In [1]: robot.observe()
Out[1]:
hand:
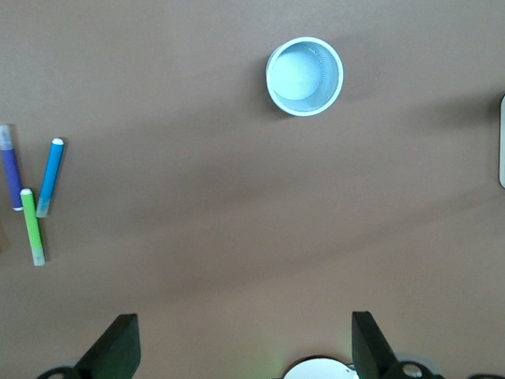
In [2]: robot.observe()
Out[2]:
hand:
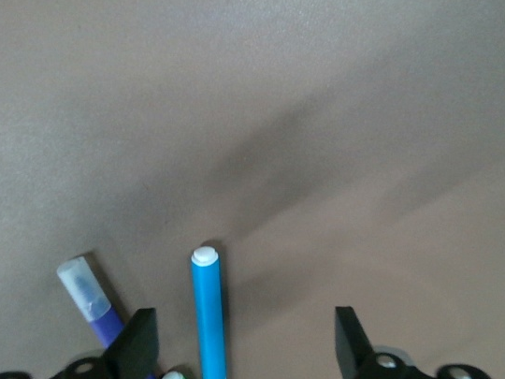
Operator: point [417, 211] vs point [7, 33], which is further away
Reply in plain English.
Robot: When point [417, 211] and point [7, 33] are compared by camera distance, the farther is point [417, 211].
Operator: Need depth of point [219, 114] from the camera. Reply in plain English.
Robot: The camera's distance to point [219, 114] comes out to 19.1 centimeters.
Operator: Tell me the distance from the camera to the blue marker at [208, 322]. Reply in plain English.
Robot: In this image, the depth of the blue marker at [208, 322] is roughly 21.7 centimeters.
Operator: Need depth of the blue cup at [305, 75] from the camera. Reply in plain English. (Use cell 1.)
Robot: The blue cup at [305, 75] is at a depth of 50.6 centimeters.
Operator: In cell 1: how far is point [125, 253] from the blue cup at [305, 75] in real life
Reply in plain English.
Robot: The Euclidean distance from the blue cup at [305, 75] to point [125, 253] measures 40.8 centimeters.
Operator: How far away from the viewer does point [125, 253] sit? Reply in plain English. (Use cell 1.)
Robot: Point [125, 253] is at a depth of 61.7 centimeters.
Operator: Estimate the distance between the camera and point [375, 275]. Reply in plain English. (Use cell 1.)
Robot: The z-distance from the camera to point [375, 275] is 62.6 centimeters.
